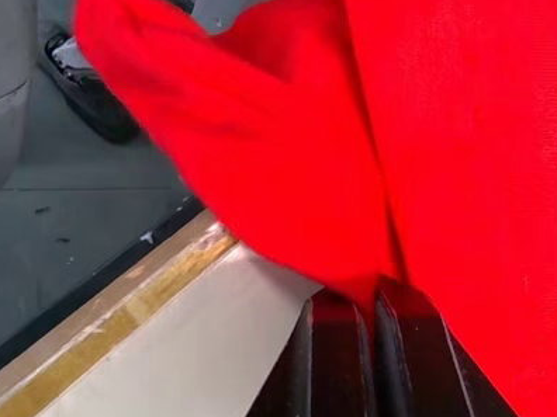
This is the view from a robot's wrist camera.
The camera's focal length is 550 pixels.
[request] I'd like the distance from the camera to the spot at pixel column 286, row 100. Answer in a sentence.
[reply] Measured from the camera, the spot at pixel column 286, row 100 is 3.5 in away.
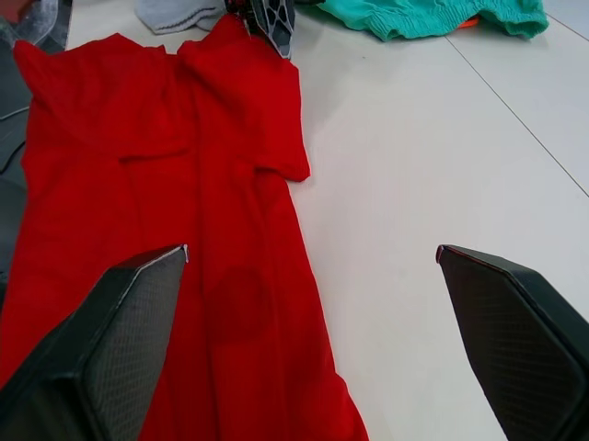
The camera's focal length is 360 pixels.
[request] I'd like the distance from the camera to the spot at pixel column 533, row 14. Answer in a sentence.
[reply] Measured from the camera, the spot at pixel column 533, row 14 is 16.1 in away.
